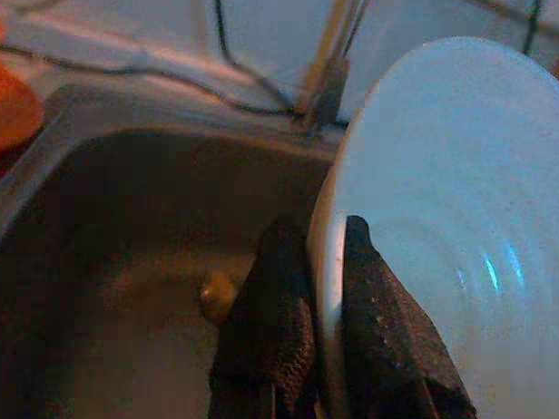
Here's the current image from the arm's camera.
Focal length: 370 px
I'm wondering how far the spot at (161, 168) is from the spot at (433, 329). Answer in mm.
324 millimeters.

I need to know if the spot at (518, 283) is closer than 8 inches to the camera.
Yes.

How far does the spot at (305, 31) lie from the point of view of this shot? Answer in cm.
40.1 centimeters.

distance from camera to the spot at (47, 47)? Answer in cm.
36.3 centimeters.

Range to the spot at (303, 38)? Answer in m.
0.405 meters.

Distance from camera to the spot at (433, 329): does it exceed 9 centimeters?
No.

